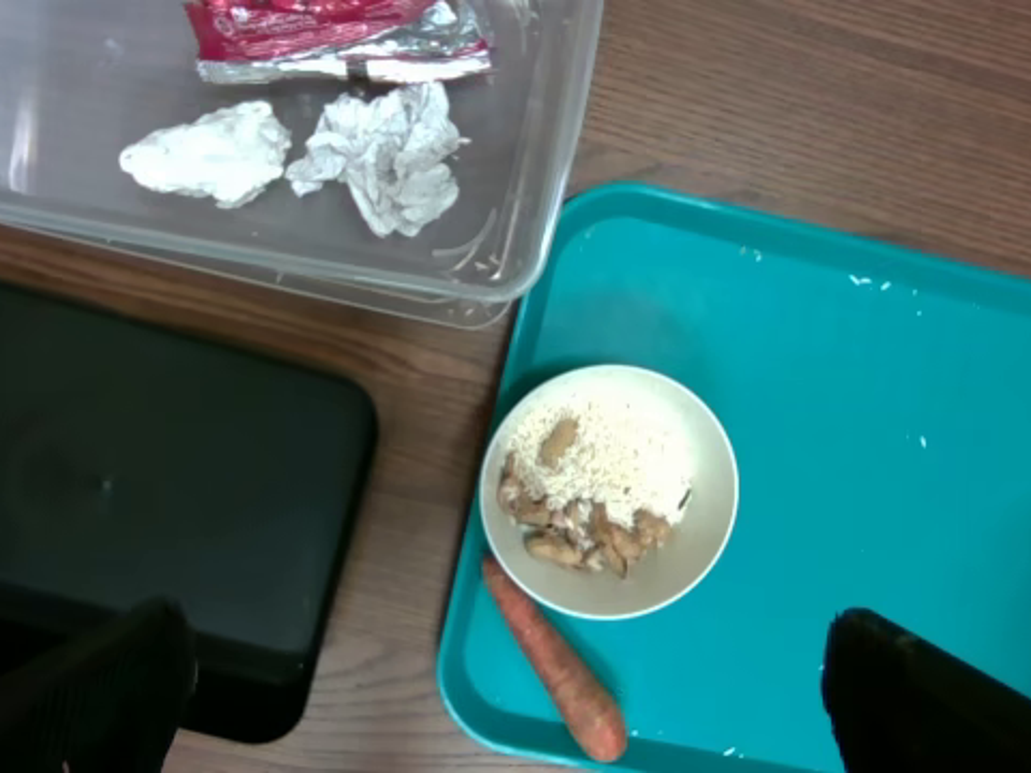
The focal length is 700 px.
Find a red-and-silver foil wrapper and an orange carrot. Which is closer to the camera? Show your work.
Red-and-silver foil wrapper: pixel (387, 41), depth ~ 30.3 cm
Orange carrot: pixel (591, 716), depth ~ 35.1 cm
Depths: 30.3 < 35.1
Closer to the camera: red-and-silver foil wrapper
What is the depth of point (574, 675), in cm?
35.5
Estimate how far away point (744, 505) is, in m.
0.372
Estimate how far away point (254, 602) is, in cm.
36.4
